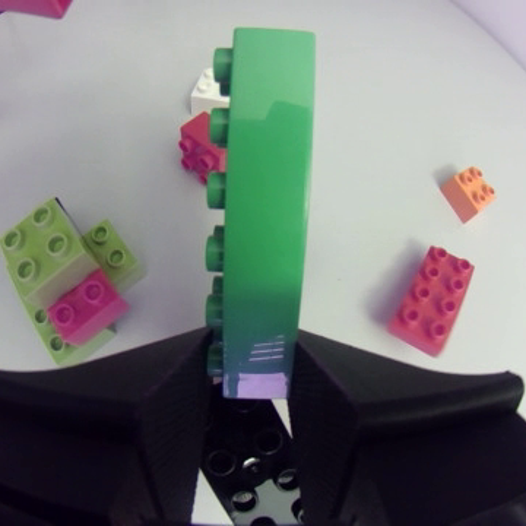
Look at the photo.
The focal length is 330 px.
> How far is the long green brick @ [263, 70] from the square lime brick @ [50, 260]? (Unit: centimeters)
9.9cm
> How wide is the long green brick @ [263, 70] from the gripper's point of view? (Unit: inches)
0.8in
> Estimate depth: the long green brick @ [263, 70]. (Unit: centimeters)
7.3cm
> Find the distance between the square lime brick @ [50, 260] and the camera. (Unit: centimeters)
10.9cm
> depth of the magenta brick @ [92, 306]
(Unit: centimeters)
12.3cm
